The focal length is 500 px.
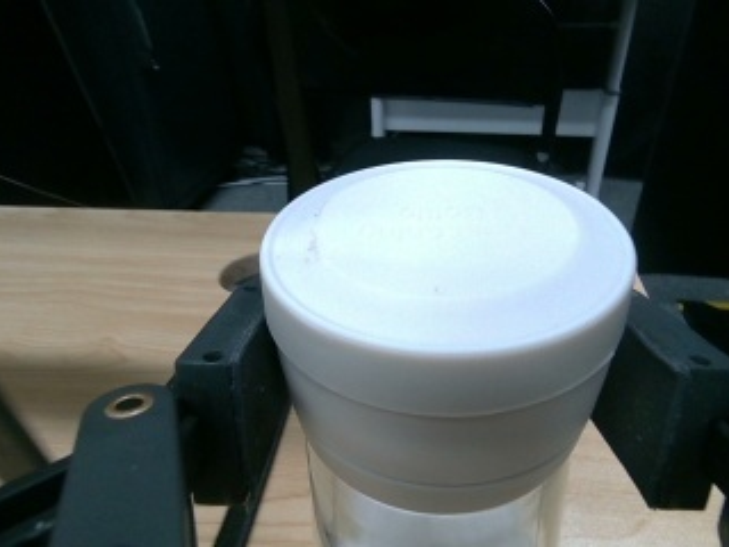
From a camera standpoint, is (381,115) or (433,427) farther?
(381,115)

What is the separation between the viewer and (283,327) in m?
0.071

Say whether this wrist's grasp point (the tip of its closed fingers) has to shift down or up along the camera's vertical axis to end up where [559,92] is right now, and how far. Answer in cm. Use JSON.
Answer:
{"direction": "up", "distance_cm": 25.5}

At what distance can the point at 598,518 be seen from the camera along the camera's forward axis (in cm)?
19.7

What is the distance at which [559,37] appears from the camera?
620 mm

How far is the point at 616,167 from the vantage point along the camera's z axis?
1657 millimetres

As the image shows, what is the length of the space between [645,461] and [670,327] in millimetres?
22

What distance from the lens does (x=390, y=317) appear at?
0.063m

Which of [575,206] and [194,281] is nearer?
[575,206]

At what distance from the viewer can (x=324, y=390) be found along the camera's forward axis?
70 mm

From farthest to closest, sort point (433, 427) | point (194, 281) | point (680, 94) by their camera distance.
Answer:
1. point (680, 94)
2. point (194, 281)
3. point (433, 427)

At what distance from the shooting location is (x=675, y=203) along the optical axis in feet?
3.496

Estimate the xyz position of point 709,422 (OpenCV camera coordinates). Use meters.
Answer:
(0.049, 0.021, 0.068)

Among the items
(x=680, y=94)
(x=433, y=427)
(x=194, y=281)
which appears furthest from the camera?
(x=680, y=94)

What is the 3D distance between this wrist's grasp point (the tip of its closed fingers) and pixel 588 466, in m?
0.163

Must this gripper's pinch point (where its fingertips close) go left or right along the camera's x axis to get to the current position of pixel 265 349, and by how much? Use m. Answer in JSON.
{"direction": "left", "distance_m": 0.031}

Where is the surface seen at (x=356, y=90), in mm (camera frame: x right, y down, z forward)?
(-11, -266, 720)

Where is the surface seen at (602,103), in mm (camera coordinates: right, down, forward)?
(729, -520, 1476)

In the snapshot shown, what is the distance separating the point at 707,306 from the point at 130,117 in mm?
1596

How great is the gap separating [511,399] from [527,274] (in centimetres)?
1.8

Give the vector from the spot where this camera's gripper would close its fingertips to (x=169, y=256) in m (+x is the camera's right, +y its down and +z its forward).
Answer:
(-0.169, -0.020, 0.290)

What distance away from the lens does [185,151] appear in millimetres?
1654

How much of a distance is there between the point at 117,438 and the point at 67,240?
44.1 cm

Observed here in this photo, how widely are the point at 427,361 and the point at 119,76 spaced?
59.98 inches

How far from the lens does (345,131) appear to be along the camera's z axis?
6.587 ft

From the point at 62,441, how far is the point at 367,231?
0.236 meters

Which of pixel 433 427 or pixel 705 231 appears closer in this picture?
pixel 433 427
